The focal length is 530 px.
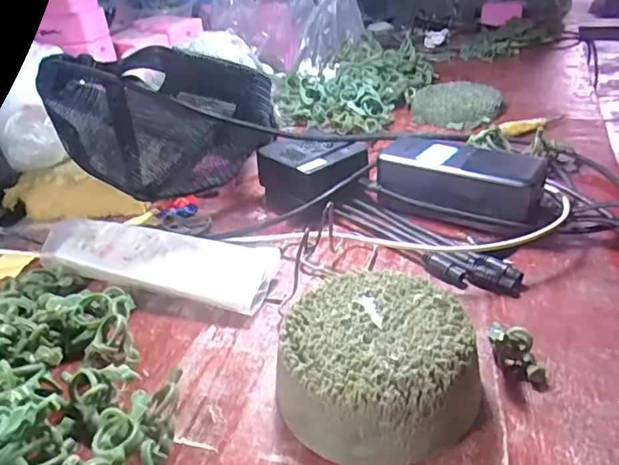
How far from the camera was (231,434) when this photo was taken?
0.280m

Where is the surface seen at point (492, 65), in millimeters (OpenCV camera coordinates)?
(282, -256, 808)

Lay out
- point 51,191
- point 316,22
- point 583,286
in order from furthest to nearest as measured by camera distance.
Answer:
point 316,22
point 51,191
point 583,286

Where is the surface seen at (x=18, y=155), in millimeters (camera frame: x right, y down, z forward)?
(-260, -69, 470)

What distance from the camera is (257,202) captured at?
0.494m

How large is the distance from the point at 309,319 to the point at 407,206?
191 mm

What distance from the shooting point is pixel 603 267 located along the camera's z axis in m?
0.371

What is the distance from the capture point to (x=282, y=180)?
0.462 m

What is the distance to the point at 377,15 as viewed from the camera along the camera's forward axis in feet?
3.175

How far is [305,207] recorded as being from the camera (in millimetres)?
450

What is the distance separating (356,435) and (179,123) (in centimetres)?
27.0

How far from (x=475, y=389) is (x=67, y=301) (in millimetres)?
256

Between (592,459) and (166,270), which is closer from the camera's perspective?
(592,459)

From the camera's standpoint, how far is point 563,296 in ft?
1.154

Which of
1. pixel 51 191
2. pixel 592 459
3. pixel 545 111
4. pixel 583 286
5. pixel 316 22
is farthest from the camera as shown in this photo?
pixel 316 22

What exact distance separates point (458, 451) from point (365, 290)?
0.094 metres

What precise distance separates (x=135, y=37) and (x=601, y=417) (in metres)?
0.590

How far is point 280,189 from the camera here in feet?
1.542

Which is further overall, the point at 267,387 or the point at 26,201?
the point at 26,201

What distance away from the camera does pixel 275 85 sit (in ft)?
2.284

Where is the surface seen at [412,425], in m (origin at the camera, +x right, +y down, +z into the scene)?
(0.048, 0.089, 0.244)

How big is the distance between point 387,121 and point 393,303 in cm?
37.8

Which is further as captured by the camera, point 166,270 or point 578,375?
point 166,270
